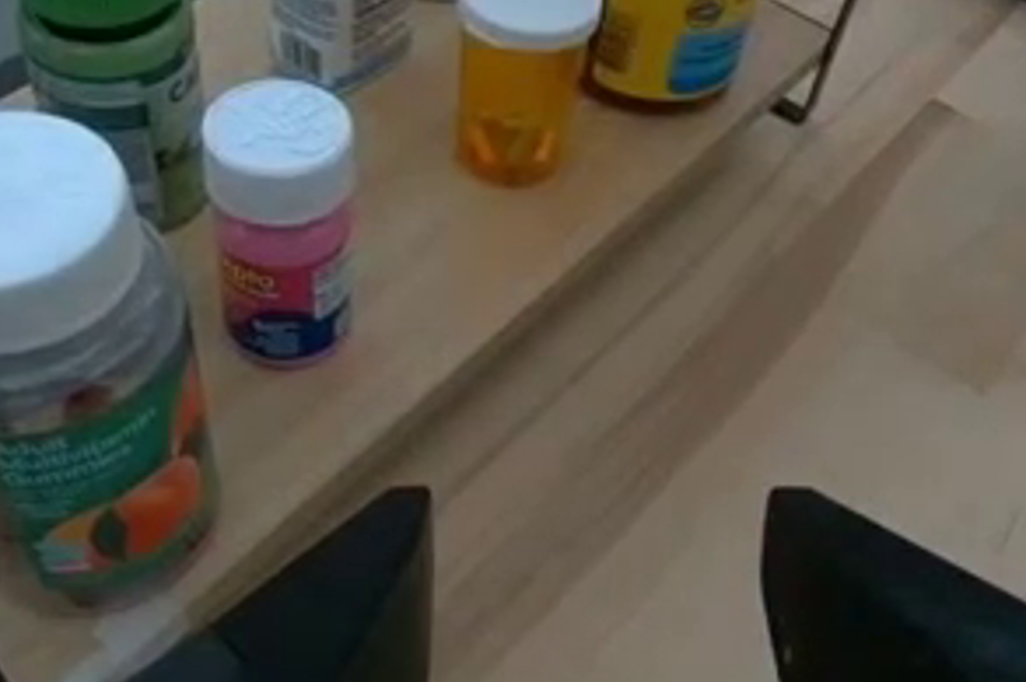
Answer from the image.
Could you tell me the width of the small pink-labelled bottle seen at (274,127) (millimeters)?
Close to 34mm.
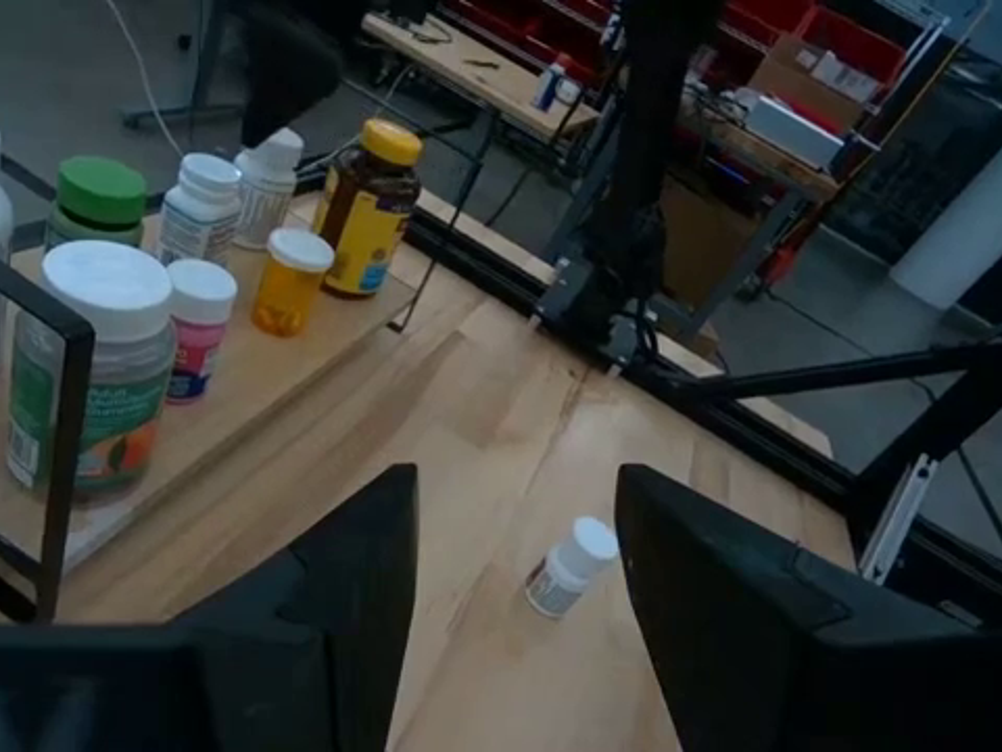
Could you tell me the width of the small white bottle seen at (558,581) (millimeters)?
Close to 32mm.
